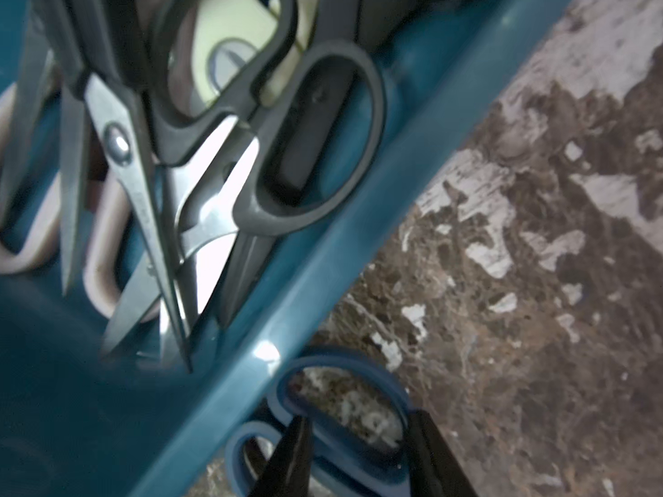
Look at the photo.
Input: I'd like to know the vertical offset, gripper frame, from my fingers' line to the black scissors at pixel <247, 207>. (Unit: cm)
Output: up: 6 centimeters
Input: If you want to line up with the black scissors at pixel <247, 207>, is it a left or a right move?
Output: left
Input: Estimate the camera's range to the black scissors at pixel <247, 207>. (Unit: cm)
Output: roughly 8 centimeters
